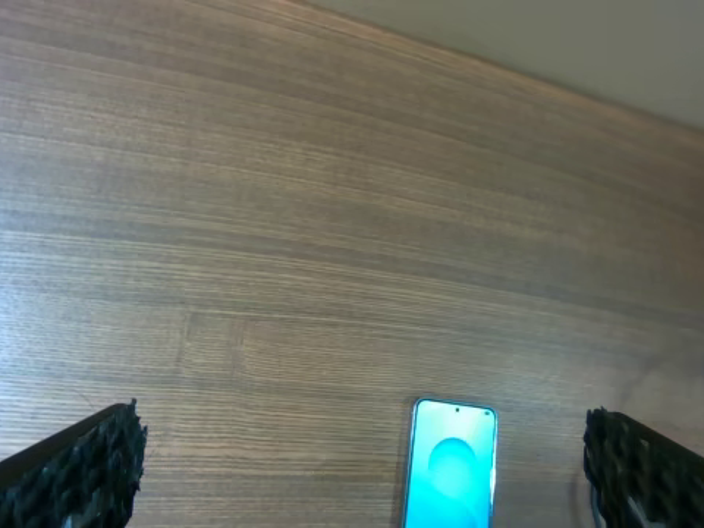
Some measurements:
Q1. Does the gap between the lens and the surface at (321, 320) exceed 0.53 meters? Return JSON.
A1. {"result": false}

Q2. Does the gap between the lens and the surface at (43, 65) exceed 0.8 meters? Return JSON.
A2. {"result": false}

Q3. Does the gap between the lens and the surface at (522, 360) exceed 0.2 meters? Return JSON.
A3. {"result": true}

